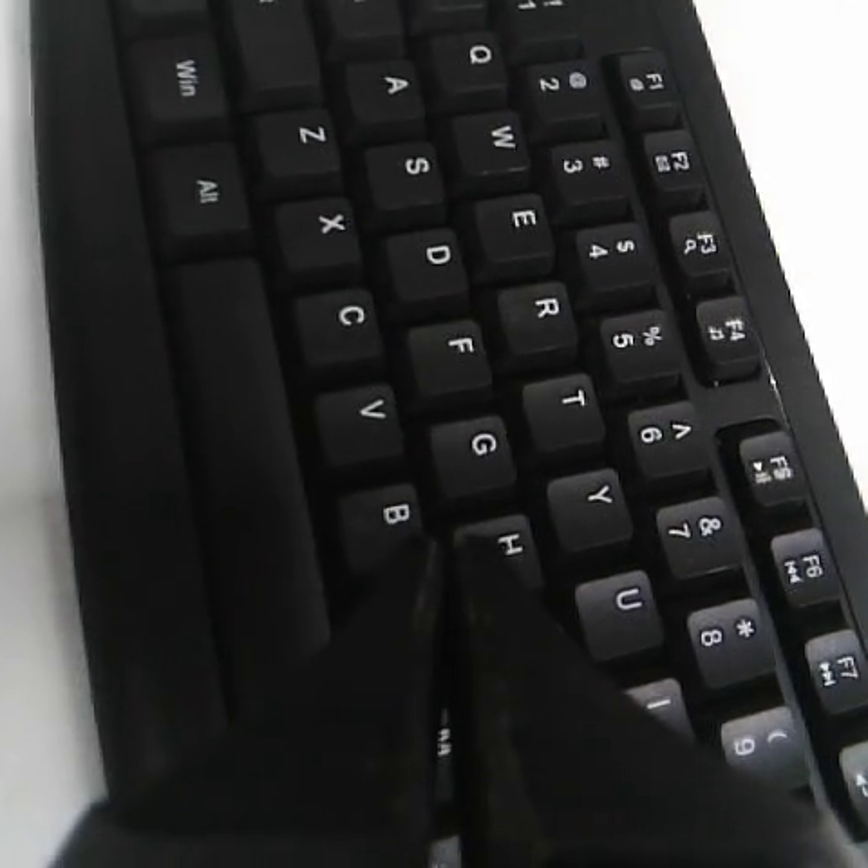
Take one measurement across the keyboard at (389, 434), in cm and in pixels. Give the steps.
Physical size ≈ 14.8 cm
Edge pixels: (62, 434), (836, 434)
Apparent size = 836 - 62 = 774 px
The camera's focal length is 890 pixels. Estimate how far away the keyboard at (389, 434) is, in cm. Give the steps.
Depth = focal length * physical size / apparent size = 890 * 14.8 / 774 = 17.0 cm
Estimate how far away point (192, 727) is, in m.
0.15
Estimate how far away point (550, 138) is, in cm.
18.6
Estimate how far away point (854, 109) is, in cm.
22.5
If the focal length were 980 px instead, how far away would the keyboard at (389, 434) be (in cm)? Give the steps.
Depth = focal length * physical size / apparent size = 980 * 14.8 / 774 = 18.7 cm
